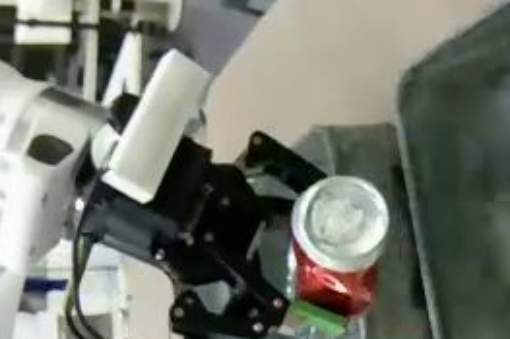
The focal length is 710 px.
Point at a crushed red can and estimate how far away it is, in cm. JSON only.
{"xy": [342, 219], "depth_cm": 38.5}
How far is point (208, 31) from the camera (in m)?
3.978
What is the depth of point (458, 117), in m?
0.510
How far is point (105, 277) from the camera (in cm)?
592.0
